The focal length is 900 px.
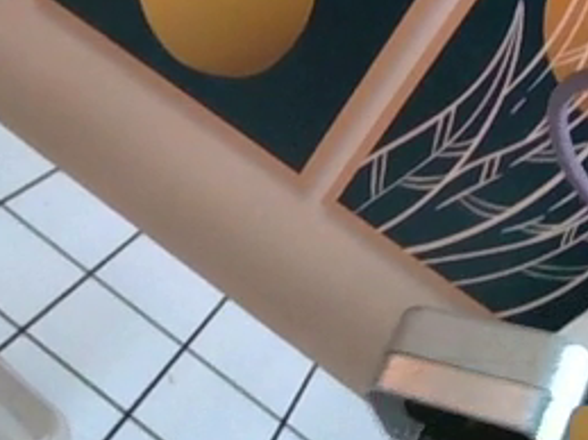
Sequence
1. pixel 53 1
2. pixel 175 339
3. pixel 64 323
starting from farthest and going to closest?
pixel 53 1 → pixel 175 339 → pixel 64 323

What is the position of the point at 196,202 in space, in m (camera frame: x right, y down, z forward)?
(-0.097, -0.018, 0.883)

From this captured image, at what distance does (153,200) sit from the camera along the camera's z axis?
2.944ft

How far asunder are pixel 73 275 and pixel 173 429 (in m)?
0.16

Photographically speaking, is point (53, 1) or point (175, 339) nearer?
point (175, 339)

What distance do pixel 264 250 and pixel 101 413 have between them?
275 millimetres

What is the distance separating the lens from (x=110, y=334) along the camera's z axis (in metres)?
0.71

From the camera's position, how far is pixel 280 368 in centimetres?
79.5

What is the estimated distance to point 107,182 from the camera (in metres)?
0.91

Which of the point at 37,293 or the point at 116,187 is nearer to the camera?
the point at 37,293

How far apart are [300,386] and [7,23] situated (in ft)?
1.50

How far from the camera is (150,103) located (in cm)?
86.2

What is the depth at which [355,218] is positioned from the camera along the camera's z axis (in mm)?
839

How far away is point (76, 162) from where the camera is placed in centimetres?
90.9

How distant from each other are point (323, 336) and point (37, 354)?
1.038ft

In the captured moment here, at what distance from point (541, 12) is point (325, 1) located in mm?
180

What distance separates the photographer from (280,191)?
0.85 m

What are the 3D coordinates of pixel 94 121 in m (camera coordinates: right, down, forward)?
(-0.201, -0.099, 0.887)

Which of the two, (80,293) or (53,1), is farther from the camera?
(53,1)

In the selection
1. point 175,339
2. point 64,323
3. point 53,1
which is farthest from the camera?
point 53,1

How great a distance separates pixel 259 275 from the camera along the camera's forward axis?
34.97 inches

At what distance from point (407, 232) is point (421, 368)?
2.101ft

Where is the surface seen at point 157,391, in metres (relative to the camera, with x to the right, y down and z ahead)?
(-0.105, 0.129, 0.699)
